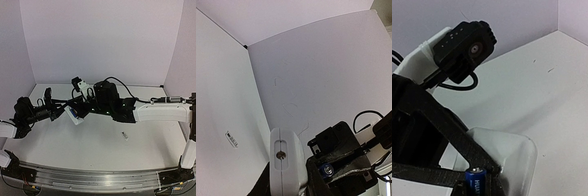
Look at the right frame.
What is the distance between the camera and the blue battery at <476, 190>?
(A) 321 millimetres
(B) 206 millimetres
(C) 132 millimetres
(D) 84 millimetres
(D)
